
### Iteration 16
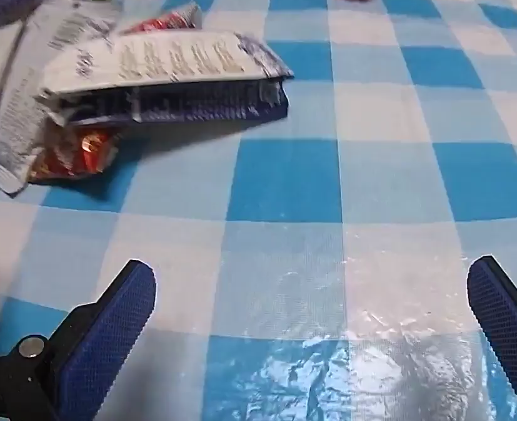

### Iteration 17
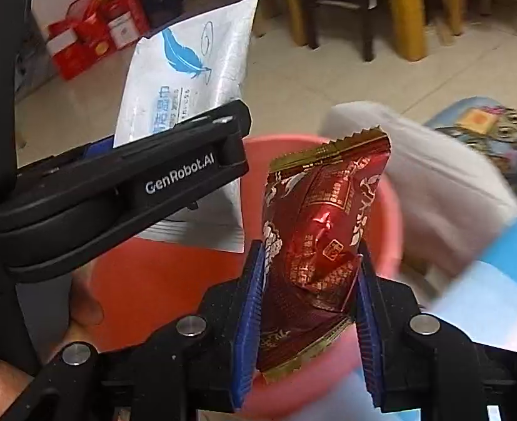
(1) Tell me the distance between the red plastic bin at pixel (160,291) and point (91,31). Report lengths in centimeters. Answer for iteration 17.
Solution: 272.4cm
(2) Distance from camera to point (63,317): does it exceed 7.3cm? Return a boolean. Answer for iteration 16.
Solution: True
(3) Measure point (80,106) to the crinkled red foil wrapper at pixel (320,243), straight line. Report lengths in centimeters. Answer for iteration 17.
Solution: 228.1cm
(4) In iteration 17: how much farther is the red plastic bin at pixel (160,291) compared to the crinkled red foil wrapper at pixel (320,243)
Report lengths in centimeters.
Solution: 20.1cm
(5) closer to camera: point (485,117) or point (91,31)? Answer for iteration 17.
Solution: Point (485,117)
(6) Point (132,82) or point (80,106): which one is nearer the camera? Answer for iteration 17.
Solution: Point (132,82)
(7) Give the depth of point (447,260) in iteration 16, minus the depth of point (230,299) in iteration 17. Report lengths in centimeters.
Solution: 6.3cm
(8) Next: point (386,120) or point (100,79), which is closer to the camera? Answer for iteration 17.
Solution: Point (386,120)
